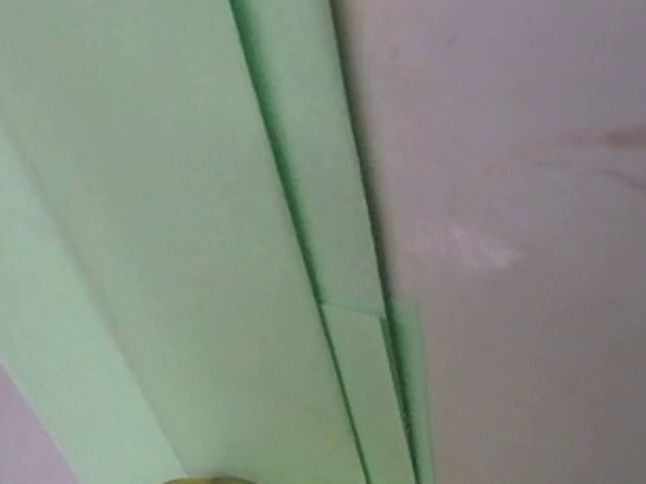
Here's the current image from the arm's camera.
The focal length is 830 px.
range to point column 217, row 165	0.08 m
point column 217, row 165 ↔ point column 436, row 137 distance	0.02 m
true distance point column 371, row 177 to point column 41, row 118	0.05 m
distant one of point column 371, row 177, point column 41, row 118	point column 41, row 118
